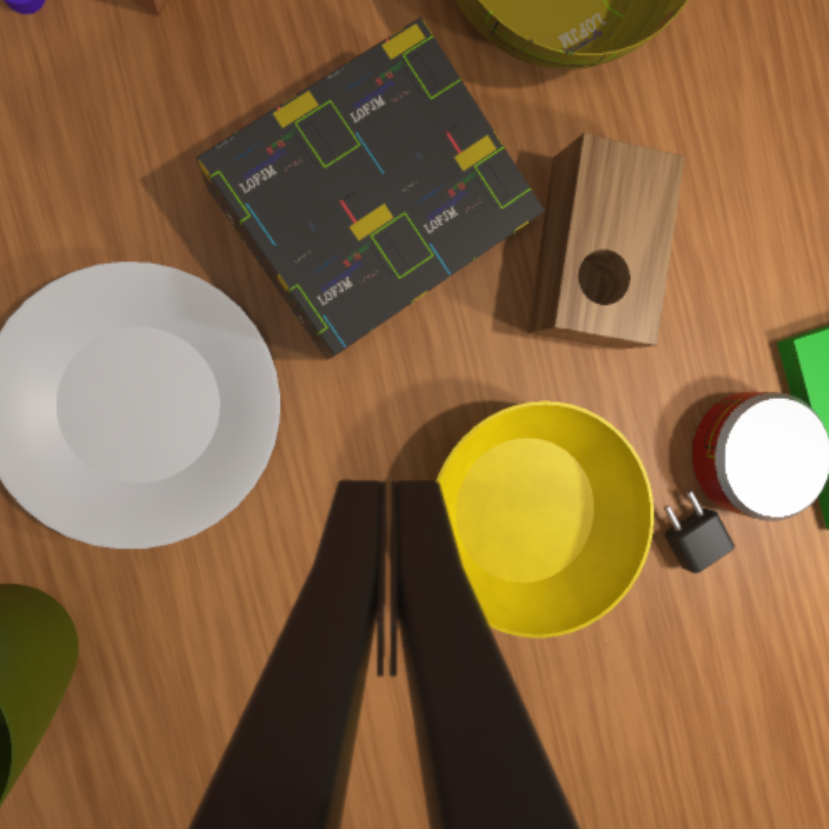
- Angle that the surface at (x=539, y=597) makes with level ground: 50 deg
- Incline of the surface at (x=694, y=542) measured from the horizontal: 2 deg
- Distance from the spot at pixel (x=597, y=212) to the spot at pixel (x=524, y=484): 17.6 cm
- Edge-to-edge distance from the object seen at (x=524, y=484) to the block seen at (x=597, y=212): 4.3 cm
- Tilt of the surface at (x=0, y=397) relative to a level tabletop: 23 deg
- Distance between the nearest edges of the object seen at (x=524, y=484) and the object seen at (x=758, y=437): 5.3 cm
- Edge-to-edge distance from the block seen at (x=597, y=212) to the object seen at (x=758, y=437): 7.5 cm
